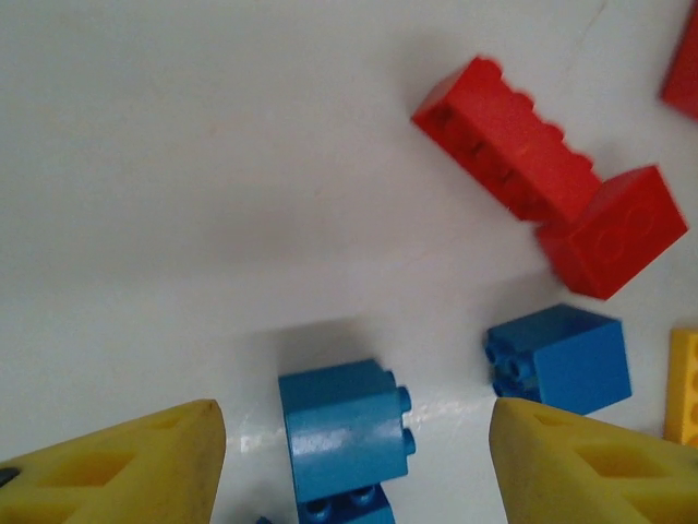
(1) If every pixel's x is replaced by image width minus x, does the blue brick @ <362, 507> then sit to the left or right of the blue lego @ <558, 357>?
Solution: Right.
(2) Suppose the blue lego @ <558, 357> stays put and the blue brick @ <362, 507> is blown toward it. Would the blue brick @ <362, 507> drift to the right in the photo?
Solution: Yes.
